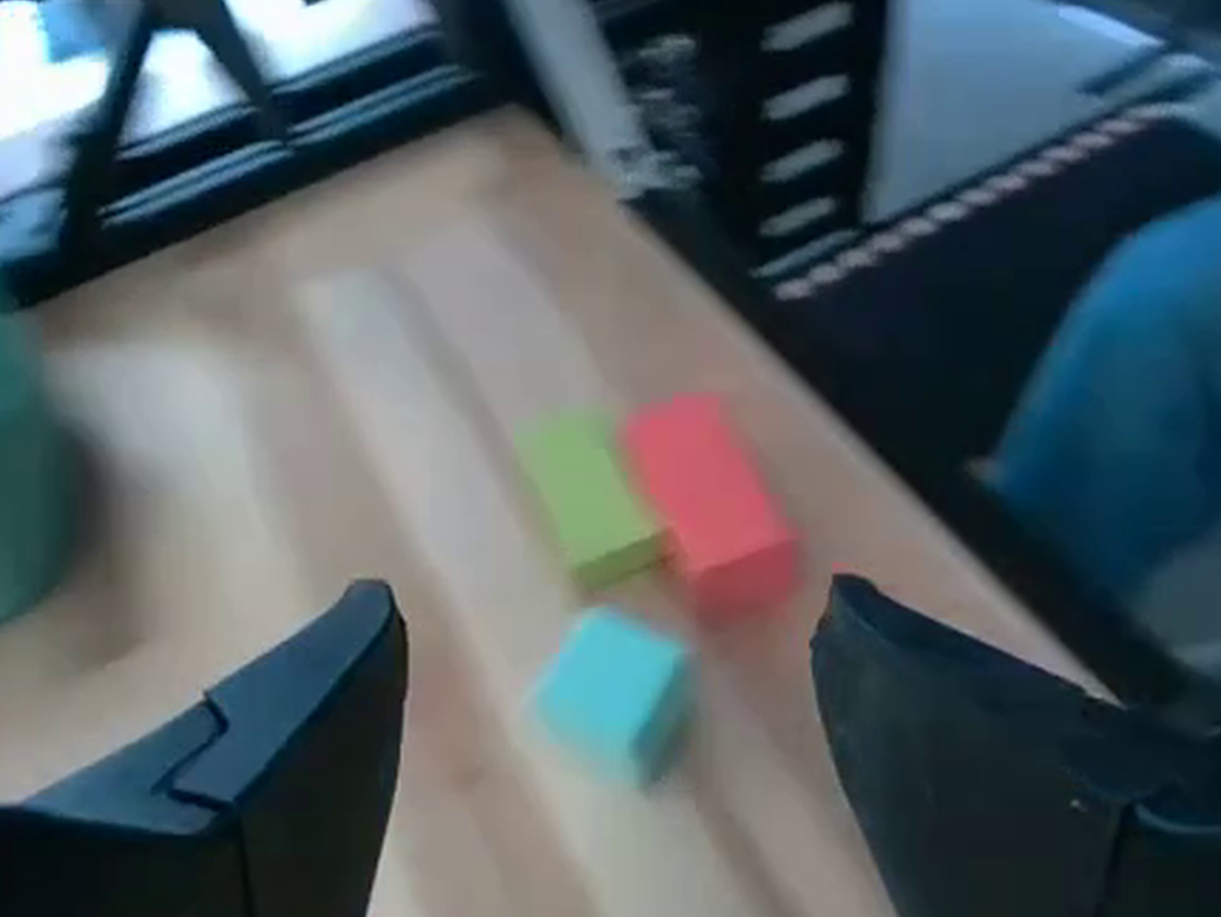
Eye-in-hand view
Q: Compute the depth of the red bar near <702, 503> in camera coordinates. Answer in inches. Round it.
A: ~10in
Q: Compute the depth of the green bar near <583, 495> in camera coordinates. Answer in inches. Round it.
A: ~11in
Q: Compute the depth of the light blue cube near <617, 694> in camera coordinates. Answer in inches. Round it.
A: ~9in
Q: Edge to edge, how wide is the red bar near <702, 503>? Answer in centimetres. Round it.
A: ~3cm
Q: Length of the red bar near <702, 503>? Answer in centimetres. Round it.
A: ~7cm
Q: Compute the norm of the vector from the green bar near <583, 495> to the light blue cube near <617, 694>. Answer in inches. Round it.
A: ~3in
